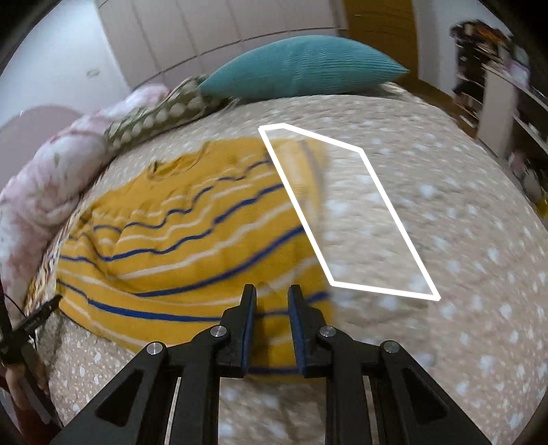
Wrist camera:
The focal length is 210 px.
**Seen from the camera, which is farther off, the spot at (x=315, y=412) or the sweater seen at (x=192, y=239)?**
The sweater seen at (x=192, y=239).

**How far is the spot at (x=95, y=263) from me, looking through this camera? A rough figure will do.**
16 cm.

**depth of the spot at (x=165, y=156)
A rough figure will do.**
38 cm.

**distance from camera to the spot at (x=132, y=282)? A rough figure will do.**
15 cm.

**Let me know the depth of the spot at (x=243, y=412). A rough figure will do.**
10 cm.

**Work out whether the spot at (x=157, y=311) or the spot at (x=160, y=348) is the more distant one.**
The spot at (x=157, y=311).

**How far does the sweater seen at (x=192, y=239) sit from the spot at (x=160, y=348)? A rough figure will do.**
10 cm.

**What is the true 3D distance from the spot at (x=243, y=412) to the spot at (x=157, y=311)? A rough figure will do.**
9 cm.

